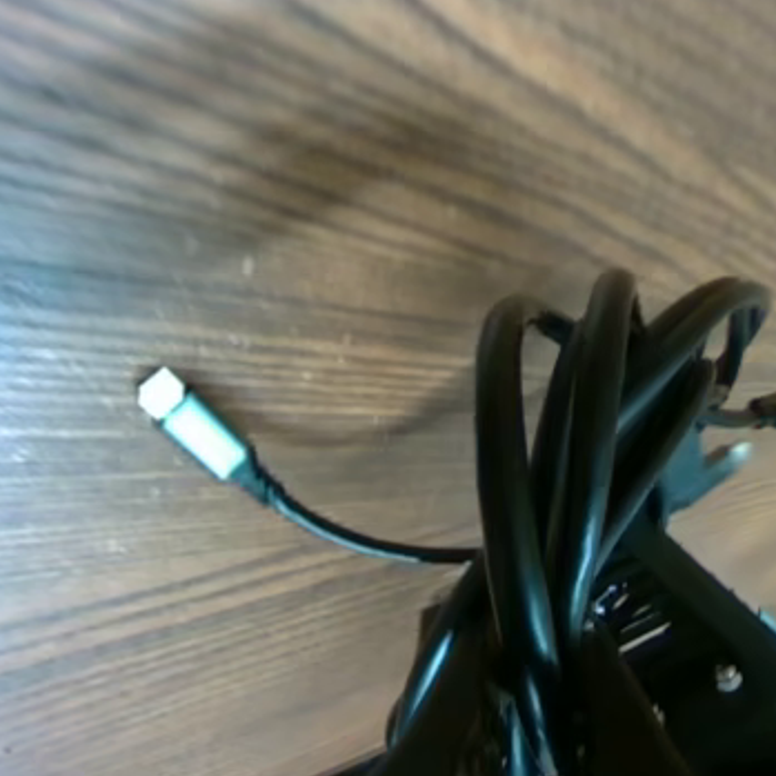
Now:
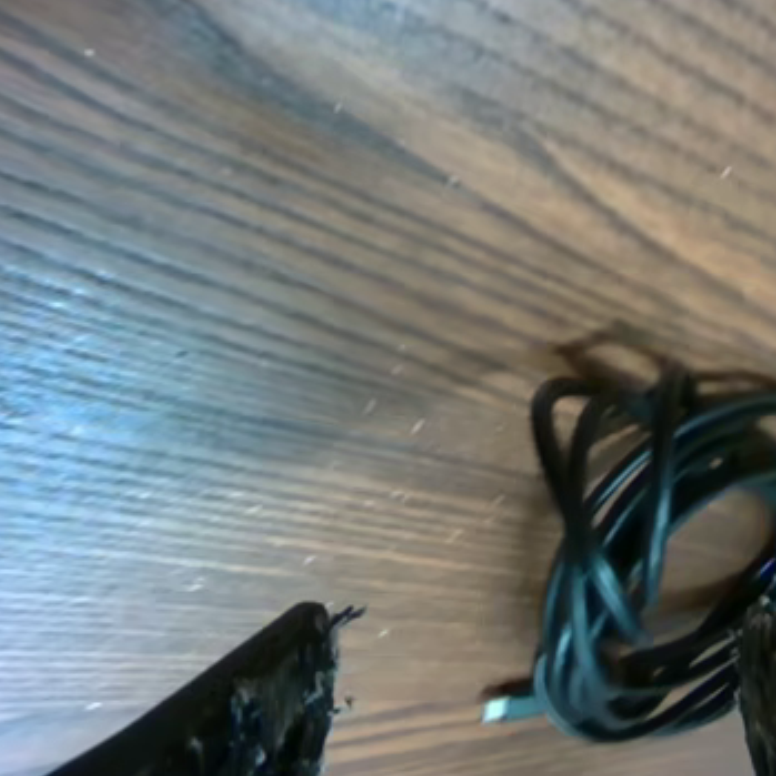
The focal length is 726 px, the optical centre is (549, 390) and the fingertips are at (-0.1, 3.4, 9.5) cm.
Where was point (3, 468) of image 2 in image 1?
out of view
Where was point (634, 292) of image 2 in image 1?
[469, 110]
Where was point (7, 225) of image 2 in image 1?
out of view
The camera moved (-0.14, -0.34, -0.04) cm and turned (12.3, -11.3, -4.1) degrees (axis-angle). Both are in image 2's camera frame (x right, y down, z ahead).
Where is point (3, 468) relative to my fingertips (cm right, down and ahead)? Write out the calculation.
Match in image 1: out of view, so can't triangulate
Depth ≈ 12.9 cm
Right of the camera ≈ -9.9 cm
Down from the camera ≈ 1.4 cm
From the fingertips = (right, down, depth) − fingertips = (-9.9, 1.4, 12.9) − (-0.1, 3.4, 9.5) = (-9.8, -2.0, 3.4) cm
Between the fingers? no
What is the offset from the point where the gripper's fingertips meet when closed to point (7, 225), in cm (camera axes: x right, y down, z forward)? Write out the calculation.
Match in image 1: out of view, so can't triangulate
Depth ≈ 10.9 cm
Right of the camera ≈ -8.3 cm
Down from the camera ≈ -2.5 cm
From the fingertips = (right, down, depth) − fingertips = (-8.3, -2.5, 10.9) − (-0.1, 3.4, 9.5) = (-8.2, -5.9, 1.4) cm
Between the fingers? no
